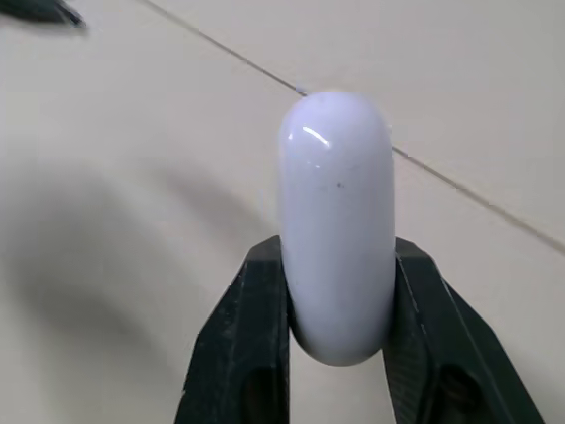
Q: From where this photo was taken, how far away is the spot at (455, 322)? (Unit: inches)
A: 2.4 in
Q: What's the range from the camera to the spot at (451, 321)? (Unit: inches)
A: 2.4 in
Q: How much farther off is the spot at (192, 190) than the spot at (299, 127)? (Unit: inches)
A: 6.9 in
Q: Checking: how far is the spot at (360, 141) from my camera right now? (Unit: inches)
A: 2.6 in
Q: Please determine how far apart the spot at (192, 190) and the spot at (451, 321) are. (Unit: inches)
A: 8.0 in
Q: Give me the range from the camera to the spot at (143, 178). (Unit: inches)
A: 10.2 in
